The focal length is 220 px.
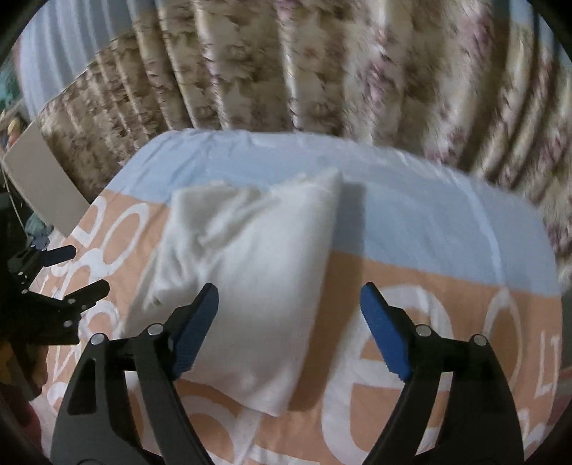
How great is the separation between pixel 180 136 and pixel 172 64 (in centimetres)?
30.5

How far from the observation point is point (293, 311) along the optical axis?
186mm

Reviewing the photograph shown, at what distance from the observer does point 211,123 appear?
695mm

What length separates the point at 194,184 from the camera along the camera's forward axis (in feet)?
1.17

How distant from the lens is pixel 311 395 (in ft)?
0.54

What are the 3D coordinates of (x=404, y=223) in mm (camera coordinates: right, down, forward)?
(161, -8, 272)

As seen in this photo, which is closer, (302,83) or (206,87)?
(302,83)

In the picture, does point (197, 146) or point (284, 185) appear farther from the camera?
point (197, 146)

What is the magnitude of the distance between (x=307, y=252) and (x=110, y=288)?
0.971 feet

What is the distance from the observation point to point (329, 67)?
46.2cm

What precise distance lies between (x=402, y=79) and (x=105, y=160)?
1725 millimetres

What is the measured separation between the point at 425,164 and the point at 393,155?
66 millimetres

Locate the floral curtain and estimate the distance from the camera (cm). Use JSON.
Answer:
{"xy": [322, 72], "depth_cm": 47.1}

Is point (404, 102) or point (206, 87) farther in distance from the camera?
point (206, 87)

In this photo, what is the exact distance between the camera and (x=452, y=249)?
238 mm

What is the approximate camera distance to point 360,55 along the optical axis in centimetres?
38.6

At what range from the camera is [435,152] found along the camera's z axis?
0.46m

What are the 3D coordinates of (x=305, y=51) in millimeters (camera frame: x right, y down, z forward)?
(48, -436, 412)
